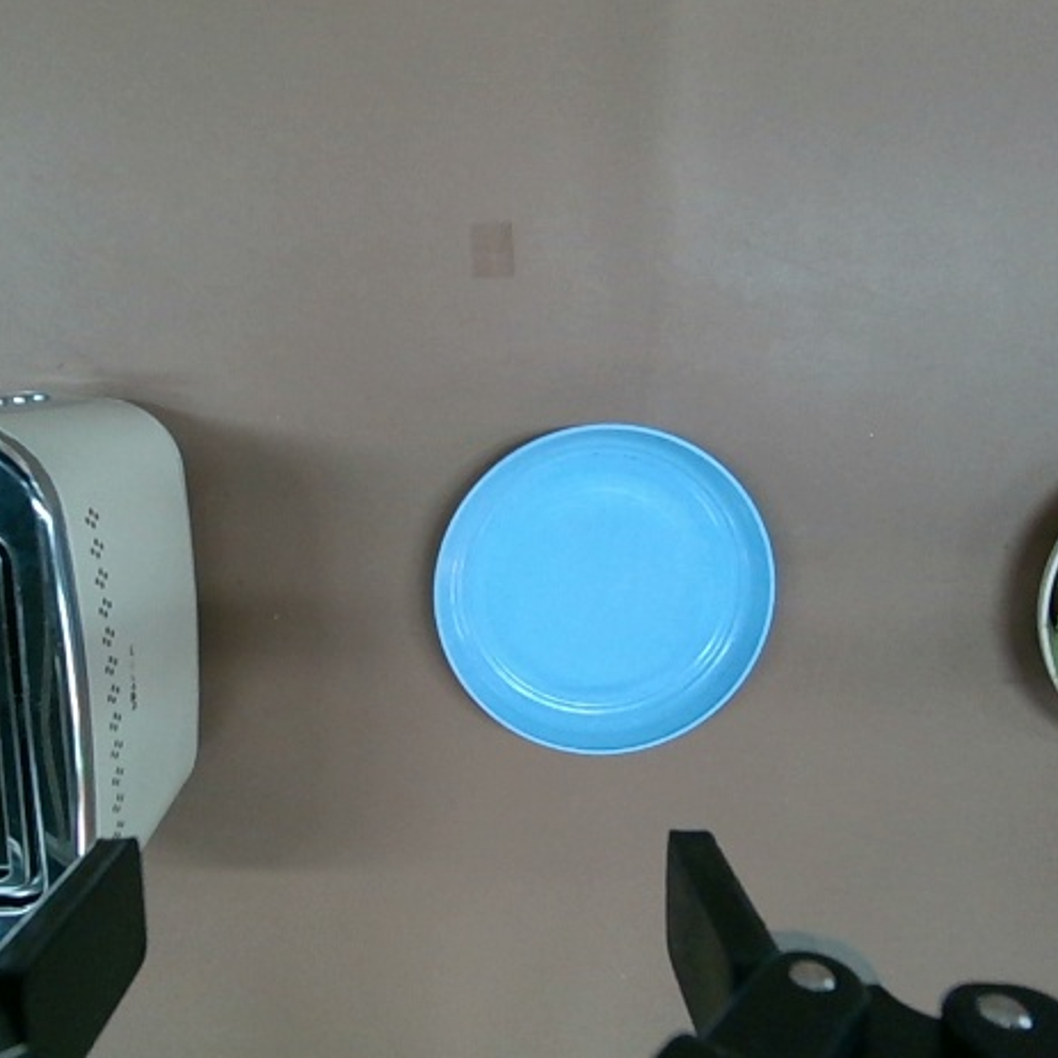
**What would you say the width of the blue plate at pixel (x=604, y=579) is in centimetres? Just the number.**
19.9

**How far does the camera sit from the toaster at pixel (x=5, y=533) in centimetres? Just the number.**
34.1

